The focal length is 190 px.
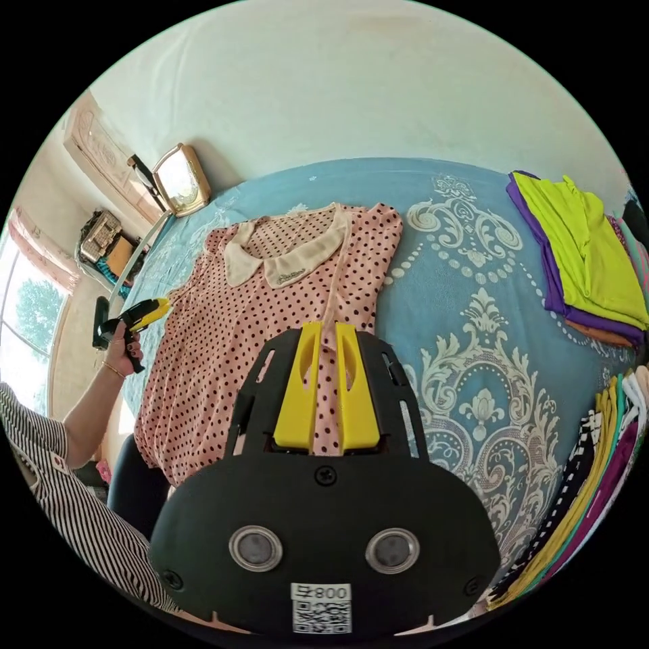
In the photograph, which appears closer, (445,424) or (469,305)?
(445,424)

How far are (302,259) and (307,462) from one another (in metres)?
0.358

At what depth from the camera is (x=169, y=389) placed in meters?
0.341

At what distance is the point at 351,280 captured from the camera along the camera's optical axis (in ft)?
0.999

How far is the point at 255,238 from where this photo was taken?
0.448 meters

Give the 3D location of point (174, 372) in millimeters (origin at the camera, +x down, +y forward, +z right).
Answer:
(100, 358, -362)

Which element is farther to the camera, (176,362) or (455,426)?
(176,362)

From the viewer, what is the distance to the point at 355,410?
70 millimetres

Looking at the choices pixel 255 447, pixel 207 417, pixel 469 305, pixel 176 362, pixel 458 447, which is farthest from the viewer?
pixel 176 362

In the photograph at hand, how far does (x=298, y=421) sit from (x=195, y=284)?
1.819 ft

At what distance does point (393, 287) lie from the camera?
0.933 ft

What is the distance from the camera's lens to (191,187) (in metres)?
0.667

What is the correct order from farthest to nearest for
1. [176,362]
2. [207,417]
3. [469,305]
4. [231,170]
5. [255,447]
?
1. [231,170]
2. [176,362]
3. [207,417]
4. [469,305]
5. [255,447]

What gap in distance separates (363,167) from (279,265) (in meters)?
0.426

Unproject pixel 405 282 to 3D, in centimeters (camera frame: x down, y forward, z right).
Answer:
(-7.8, 28.2, 12.6)

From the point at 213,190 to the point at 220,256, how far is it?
701 mm

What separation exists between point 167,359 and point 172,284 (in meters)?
0.331

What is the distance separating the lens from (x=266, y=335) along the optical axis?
0.313 metres

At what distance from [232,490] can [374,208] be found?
41.7 centimetres

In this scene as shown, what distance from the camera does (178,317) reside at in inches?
17.11

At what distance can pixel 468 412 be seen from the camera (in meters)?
0.187

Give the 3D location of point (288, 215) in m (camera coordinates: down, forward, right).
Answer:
(-0.302, 0.441, -0.100)

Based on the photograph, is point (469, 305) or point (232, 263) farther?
point (232, 263)
